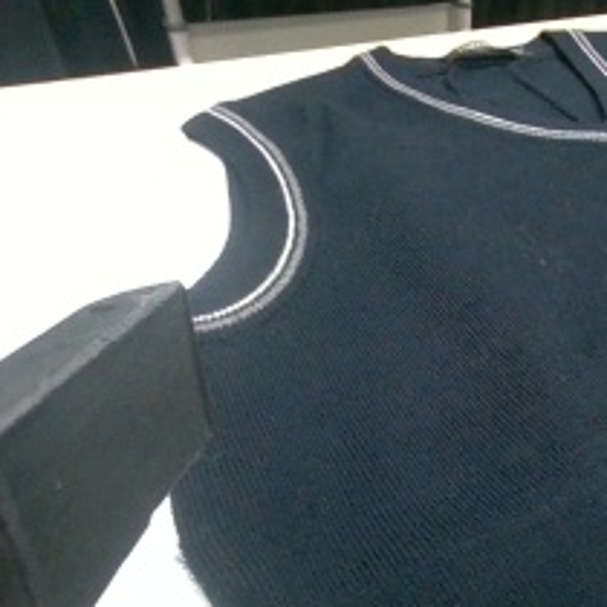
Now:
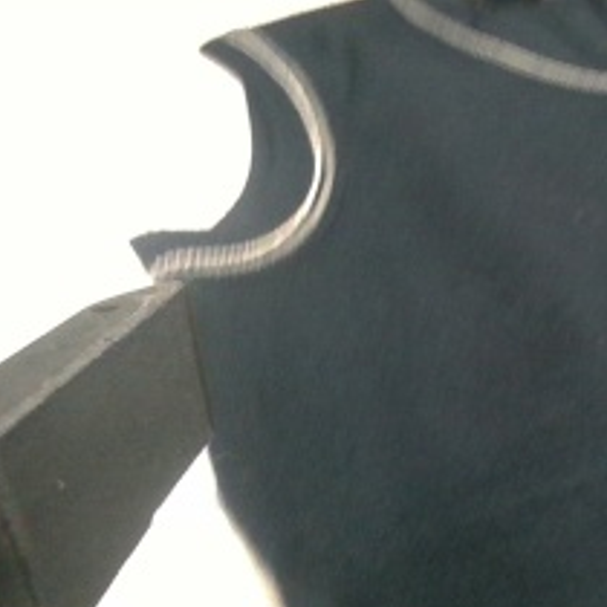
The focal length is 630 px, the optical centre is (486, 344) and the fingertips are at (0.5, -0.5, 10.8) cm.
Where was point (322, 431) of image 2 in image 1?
[284, 482]
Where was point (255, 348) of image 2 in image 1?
[222, 405]
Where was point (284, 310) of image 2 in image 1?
[252, 367]
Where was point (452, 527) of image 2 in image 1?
[410, 570]
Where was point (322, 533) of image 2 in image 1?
[277, 583]
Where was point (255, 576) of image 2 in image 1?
out of view
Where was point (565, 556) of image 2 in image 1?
[523, 594]
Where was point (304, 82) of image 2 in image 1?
[280, 152]
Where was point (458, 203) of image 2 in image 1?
[426, 255]
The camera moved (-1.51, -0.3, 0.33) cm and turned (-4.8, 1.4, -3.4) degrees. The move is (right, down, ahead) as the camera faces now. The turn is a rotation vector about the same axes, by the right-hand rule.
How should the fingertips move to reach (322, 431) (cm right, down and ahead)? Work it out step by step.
Match in image 1: (284, 482)
Lens distortion: small
Corrected for the turn = (284, 482) rotated by (4.8, -1.4, 3.4) degrees = (264, 416)
Parallax in x = 264 - 322 = -58 px
Pixels from centre = 264 - 486 = -222 px
Depth = (focal length * move right - pixels from centre * move ahead) / parallax = (630 * (-1.51) - (-222) * 0.33) / (-58) = (-951.3 - (-73.26)) / (-58) = -878.04 / (-58) = 15.1 cm
Right of the camera = (x - centre x) * depth / focal length = (322 - 486) * 15.1 / 630 = -3.9 cm
Down from the camera = (y - centre y) * depth / focal length = (431 - 344) * 15.1 / 630 = 2.1 cm
From the fingertips = (right, down, depth) - fingertips = (-3.9, 2.1, 15.1) - (0.5, -0.5, 10.8) = (-4.4, 2.6, 4.3) cm
Between the fingers? no
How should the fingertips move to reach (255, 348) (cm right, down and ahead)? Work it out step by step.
Match in image 1: (222, 405)
Lens distortion: small
Corrected for the turn = (222, 405) rotated by (4.8, -1.4, 3.4) degrees = (203, 336)
Parallax in x = 203 - 255 = -52 px
Pixels from centre = 203 - 486 = -283 px
Depth = (focal length * move right - pixels from centre * move ahead) / parallax = (630 * (-1.51) - (-283) * 0.33) / (-52) = (-951.3 - (-93.39)) / (-52) = -857.91 / (-52) = 16.5 cm
Right of the camera = (x - centre x) * depth / focal length = (255 - 486) * 16.5 / 630 = -6.0 cm
Down from the camera = (y - centre y) * depth / focal length = (348 - 344) * 16.5 / 630 = 0.1 cm
From the fingertips = (right, down, depth) - fingertips = (-6.0, 0.1, 16.5) - (0.5, -0.5, 10.8) = (-6.5, 0.6, 5.7) cm
Between the fingers? no
